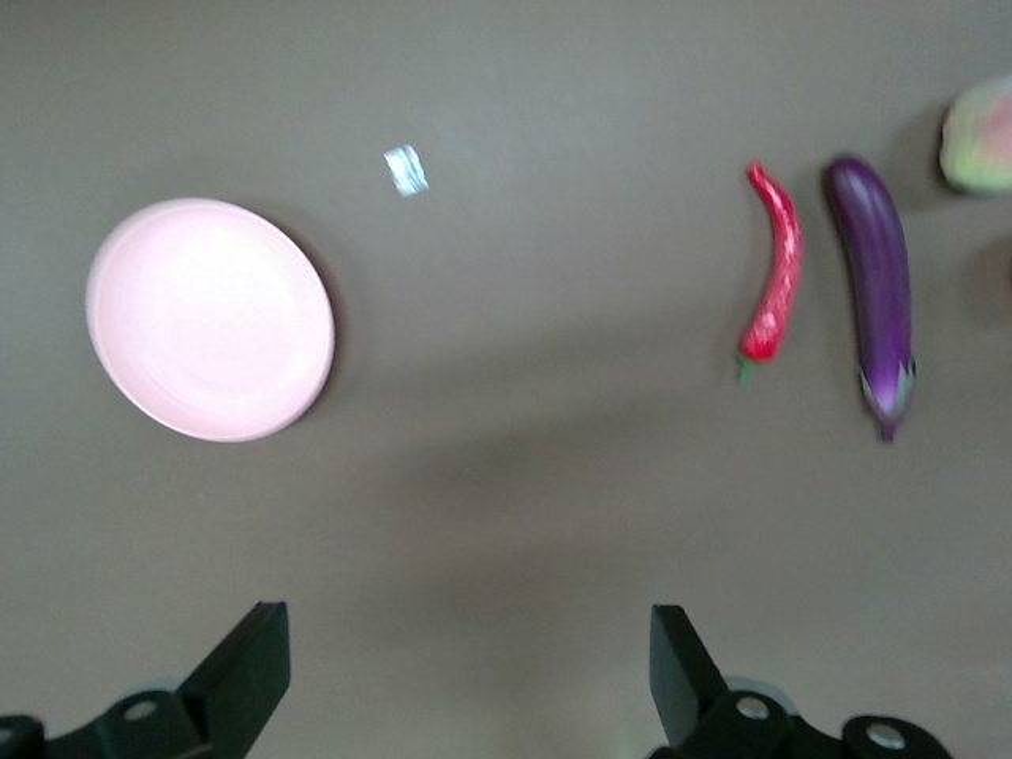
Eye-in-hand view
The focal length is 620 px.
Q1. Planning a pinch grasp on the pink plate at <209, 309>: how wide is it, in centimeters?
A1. ~20.5 centimeters.

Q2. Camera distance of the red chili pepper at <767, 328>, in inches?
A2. ~19.9 inches.

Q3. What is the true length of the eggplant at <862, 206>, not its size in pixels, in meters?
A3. ~0.221 meters.

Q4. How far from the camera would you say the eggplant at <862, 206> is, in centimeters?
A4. ~47.2 centimeters.

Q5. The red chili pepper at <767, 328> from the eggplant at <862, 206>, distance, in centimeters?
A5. ~11.5 centimeters.

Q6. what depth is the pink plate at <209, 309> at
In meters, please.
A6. ~0.518 meters.

